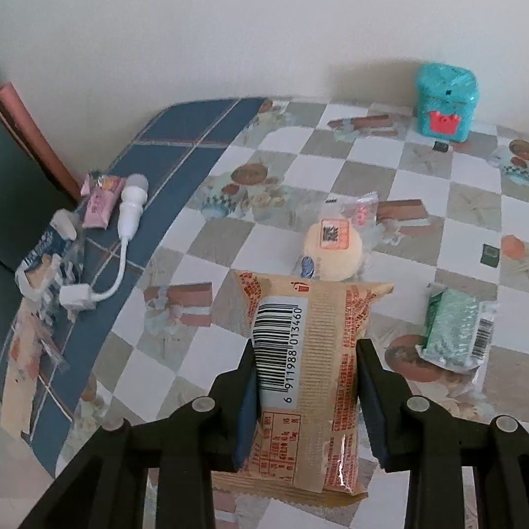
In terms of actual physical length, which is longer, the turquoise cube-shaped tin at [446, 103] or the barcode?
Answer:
the turquoise cube-shaped tin
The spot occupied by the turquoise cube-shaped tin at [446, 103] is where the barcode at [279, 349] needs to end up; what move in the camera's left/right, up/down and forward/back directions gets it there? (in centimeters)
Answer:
18.1 centimetres right, 23.2 centimetres up and 20.2 centimetres forward
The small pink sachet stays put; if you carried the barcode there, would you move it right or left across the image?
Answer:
left
